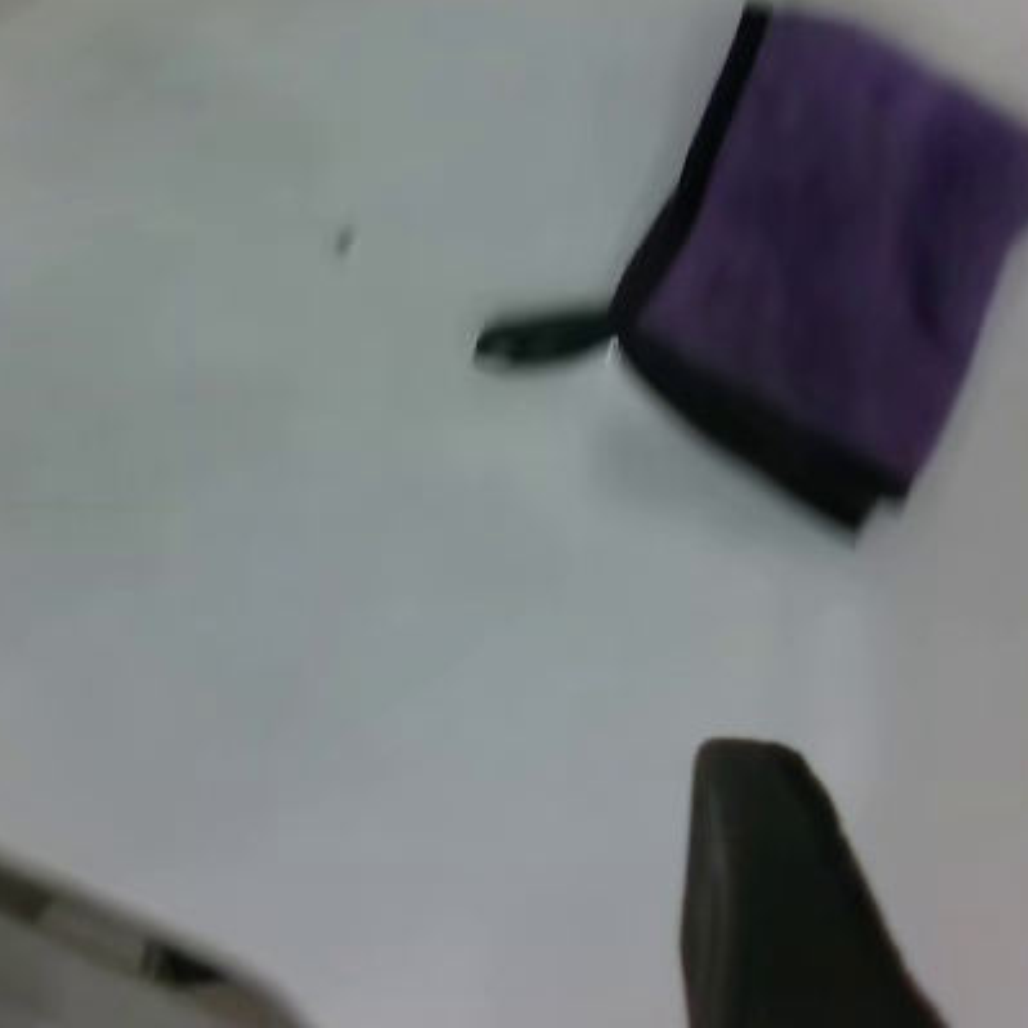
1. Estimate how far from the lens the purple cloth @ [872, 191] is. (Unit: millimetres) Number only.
451
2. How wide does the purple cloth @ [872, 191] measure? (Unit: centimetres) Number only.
8.8
